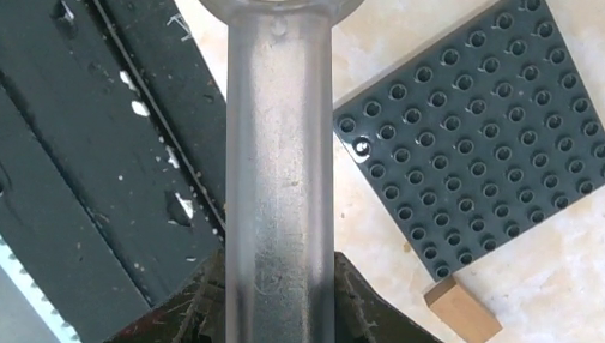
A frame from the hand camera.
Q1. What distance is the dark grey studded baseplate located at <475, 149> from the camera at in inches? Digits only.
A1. 11.6

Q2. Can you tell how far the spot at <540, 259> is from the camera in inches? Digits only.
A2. 13.2

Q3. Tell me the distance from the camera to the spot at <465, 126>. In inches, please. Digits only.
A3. 11.4

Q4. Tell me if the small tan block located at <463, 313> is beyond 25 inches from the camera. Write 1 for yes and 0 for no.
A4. 0

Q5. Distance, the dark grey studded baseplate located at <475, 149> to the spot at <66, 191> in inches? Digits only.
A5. 9.2

